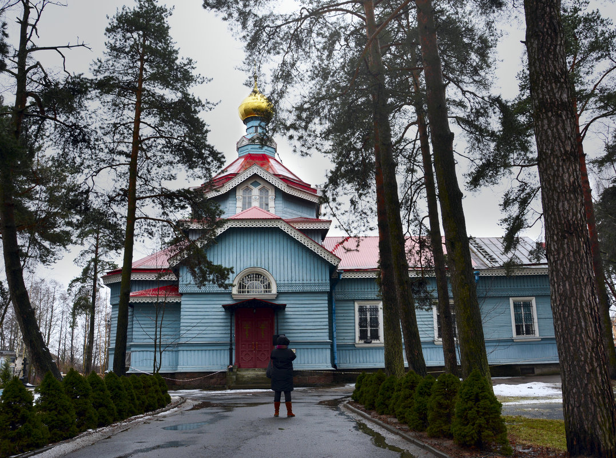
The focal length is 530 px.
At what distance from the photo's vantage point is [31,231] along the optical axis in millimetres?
17781

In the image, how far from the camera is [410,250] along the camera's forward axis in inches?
583

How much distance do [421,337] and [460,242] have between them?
646 inches

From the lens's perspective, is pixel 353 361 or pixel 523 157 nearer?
pixel 523 157

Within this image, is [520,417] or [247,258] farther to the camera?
[247,258]

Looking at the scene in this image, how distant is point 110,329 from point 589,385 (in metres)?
25.1

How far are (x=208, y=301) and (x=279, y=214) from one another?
18.8 feet

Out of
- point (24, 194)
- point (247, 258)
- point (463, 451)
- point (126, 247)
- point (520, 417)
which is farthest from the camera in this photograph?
point (247, 258)

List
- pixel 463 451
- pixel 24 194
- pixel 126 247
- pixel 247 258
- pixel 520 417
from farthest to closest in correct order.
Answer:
1. pixel 247 258
2. pixel 24 194
3. pixel 126 247
4. pixel 520 417
5. pixel 463 451

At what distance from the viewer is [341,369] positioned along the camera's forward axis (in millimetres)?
22734

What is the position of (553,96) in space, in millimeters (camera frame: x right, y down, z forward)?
(2713, -1461, 5820)

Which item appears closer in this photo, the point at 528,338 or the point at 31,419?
the point at 31,419

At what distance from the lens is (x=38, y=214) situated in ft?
61.9

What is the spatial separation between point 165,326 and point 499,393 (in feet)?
44.5

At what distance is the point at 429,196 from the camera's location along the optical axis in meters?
13.6

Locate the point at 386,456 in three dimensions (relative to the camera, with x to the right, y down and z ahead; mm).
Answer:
(882, 2563, 5926)

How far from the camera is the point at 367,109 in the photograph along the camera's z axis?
1060 cm

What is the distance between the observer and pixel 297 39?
1136cm

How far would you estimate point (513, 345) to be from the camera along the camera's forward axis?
78.6 feet

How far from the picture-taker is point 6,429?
6234 mm

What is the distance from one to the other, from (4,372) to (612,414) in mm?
7136

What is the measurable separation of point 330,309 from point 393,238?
41.5ft

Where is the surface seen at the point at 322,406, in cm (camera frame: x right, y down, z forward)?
(34, 411, 1217)
